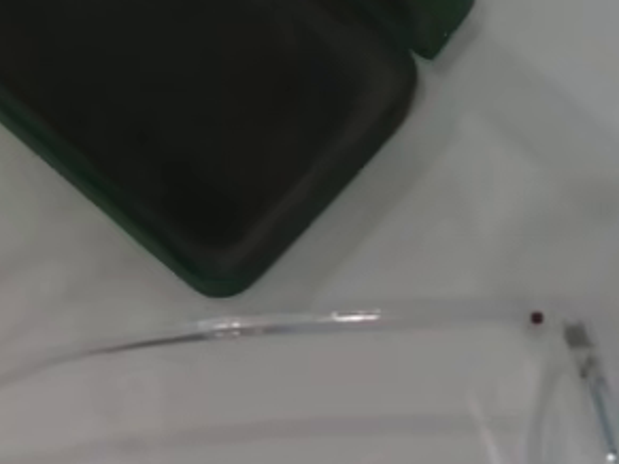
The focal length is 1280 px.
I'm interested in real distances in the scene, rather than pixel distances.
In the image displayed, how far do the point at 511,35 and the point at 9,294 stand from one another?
4.97 inches

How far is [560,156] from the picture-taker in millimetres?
286

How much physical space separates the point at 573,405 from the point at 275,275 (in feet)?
0.221

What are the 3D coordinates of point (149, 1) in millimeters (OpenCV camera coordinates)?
(-35, -51, 282)

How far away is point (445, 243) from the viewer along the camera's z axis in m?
0.279

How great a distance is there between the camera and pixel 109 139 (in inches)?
10.70

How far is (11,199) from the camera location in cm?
28.0

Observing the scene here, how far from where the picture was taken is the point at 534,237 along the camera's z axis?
279mm

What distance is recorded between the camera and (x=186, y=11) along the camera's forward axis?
281 mm

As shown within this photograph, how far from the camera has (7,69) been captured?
27.6cm

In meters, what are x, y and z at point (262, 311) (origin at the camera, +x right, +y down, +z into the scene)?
(-0.010, 0.017, 0.273)

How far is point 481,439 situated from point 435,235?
4.4cm

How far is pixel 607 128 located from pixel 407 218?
5.0 centimetres

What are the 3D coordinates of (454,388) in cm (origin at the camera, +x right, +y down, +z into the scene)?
(3.0, 3.2, 26.9)

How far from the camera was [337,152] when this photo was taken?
0.898 ft

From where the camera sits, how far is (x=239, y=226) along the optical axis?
26.7 centimetres

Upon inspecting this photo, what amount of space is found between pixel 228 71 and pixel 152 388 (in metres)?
0.069

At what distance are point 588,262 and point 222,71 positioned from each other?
8.9cm
